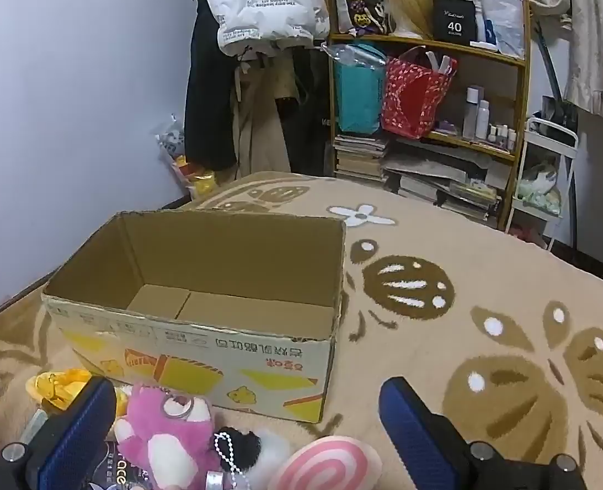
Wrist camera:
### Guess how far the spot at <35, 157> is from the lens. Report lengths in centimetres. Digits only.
85.8

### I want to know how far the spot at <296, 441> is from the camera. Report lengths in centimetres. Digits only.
24.3

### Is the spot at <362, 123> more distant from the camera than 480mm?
yes

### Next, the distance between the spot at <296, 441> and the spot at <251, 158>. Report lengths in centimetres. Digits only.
117.9

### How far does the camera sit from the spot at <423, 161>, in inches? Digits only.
46.2

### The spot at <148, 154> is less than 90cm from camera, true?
no

